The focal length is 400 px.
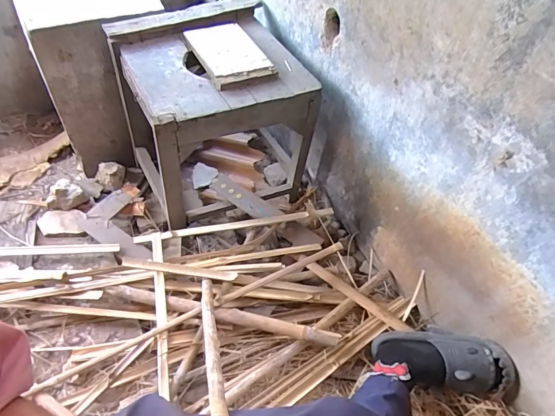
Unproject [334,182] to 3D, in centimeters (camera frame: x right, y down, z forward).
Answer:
(17.0, -7.7, 122.5)

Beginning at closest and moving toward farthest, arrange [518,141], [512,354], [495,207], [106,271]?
[518,141] → [495,207] → [512,354] → [106,271]

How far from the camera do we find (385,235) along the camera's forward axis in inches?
42.46

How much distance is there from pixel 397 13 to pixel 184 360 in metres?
0.876

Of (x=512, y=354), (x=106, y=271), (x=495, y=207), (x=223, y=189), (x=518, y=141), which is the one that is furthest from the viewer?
(x=223, y=189)

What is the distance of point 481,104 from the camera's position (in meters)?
0.722

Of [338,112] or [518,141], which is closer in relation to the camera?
[518,141]

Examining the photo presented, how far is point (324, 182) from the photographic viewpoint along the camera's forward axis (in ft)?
4.170

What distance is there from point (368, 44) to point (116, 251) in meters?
0.826

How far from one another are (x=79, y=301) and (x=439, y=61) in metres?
0.955

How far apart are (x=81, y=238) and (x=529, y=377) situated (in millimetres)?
1136

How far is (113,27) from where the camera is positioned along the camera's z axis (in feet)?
3.519

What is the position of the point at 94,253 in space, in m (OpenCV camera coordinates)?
(-0.505, 0.127, 1.083)

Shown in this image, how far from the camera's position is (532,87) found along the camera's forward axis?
0.640 m

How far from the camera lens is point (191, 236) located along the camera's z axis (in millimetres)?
1142

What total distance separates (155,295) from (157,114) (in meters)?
0.434

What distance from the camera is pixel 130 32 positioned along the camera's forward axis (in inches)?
41.90

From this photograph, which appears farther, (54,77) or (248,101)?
(54,77)

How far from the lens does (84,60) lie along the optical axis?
3.555 ft

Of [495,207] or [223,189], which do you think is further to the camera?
[223,189]

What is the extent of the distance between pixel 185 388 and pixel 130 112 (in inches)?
31.98

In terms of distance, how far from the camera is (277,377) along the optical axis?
3.073ft

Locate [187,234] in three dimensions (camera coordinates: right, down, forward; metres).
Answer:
(-0.257, 0.075, 1.134)
